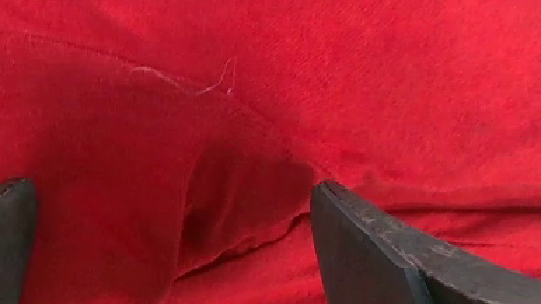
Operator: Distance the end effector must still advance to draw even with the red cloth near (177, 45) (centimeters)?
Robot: approximately 2.5 centimetres
